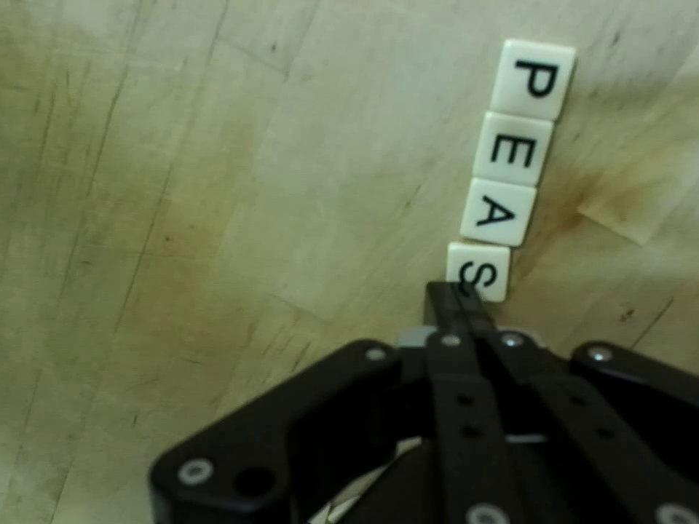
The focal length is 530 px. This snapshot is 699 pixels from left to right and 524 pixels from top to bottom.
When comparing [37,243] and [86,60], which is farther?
[37,243]

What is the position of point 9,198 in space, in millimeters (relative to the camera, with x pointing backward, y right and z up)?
(-186, -118, 22)

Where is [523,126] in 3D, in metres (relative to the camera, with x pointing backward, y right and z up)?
(-0.149, 0.049, 0.038)

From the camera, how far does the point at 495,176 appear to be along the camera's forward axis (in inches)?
6.12

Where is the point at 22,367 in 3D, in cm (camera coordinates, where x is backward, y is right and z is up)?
(-21.8, -13.3, -4.3)

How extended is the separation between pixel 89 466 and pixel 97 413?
32 mm

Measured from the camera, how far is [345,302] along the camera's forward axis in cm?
18.3

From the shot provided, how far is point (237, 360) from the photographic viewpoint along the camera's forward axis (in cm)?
20.0

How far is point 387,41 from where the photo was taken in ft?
0.485

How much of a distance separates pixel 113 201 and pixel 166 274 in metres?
0.030

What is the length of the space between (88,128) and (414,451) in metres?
0.144

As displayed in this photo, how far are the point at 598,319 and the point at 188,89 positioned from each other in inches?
5.78

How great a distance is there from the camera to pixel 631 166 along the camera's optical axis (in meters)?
0.151

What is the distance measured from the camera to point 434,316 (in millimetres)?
149

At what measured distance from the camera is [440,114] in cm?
15.4

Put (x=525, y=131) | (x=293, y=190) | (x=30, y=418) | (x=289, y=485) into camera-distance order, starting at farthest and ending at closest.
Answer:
1. (x=30, y=418)
2. (x=293, y=190)
3. (x=525, y=131)
4. (x=289, y=485)

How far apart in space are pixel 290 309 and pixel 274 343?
1.6 centimetres

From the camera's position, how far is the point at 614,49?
0.461ft

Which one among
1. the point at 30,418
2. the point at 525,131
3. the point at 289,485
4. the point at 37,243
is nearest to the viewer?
the point at 289,485

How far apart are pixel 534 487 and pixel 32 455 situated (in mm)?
235

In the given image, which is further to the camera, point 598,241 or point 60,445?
point 60,445

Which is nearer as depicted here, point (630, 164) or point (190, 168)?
point (630, 164)

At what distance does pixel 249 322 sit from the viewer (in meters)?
0.192
